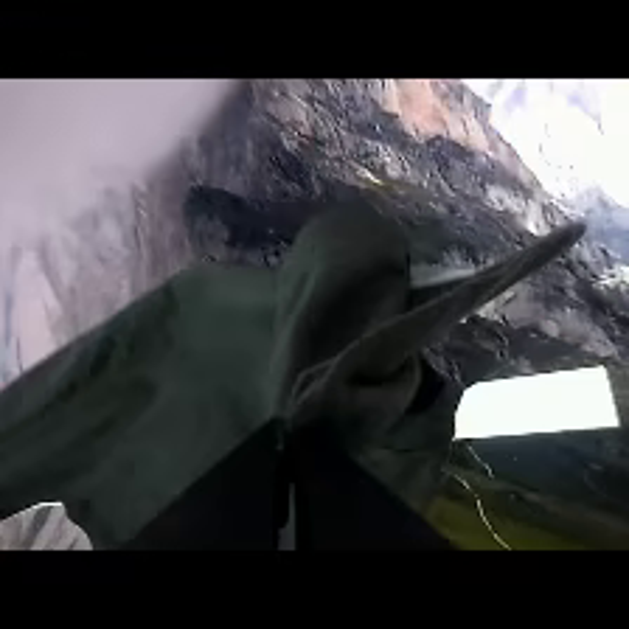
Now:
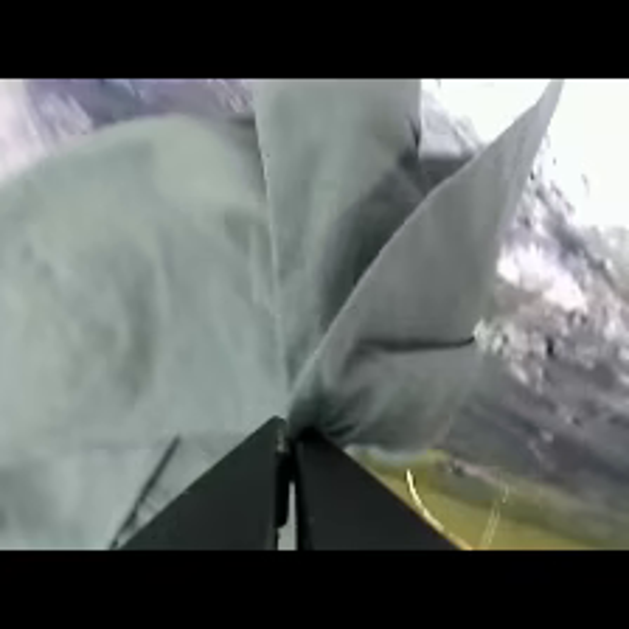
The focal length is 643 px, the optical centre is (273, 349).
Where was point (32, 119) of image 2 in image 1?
[181, 230]
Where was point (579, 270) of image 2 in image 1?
[611, 324]
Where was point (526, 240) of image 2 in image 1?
[563, 301]
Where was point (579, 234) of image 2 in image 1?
[607, 294]
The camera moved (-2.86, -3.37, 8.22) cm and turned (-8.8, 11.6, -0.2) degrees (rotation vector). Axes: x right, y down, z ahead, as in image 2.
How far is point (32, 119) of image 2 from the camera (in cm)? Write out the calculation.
In image 1: (181, 230)
Lens distortion: small
Corrected for the turn = (181, 230) rotated by (8.8, -11.6, 0.2) degrees = (35, 114)
Disparity in y = 114 - 119 = -5 px, too small to triangulate
Depth: about 39.8 cm
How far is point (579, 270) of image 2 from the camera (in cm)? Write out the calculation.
In image 1: (611, 324)
Lens distortion: small
Corrected for the turn = (611, 324) rotated by (8.8, -11.6, 0.2) degrees = (463, 230)
Disparity in x = 463 - 579 = -116 px
Pixels from centre = 463 - 273 = 190 px
Depth = (focal length * move right - pixels from centre * move ahead) / disparity = (643 * (-2.86) - 190 * 8.22) / (-116) = (-1838.98 - 1561.8) / (-116) = -3400.78 / (-116) = 29.3 cm
